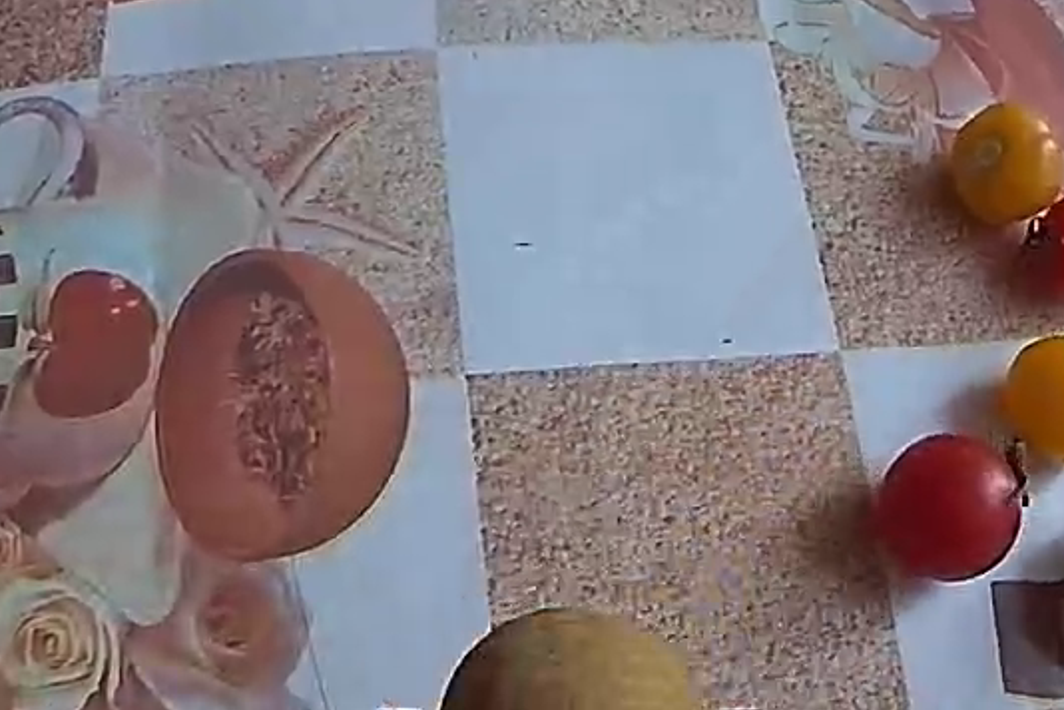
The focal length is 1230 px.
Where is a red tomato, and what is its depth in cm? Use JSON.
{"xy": [953, 505], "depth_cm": 18.2}
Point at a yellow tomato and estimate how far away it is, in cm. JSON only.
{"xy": [1063, 389], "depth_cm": 19.2}
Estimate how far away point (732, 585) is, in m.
0.19
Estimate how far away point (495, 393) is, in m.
0.20
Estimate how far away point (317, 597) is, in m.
0.18
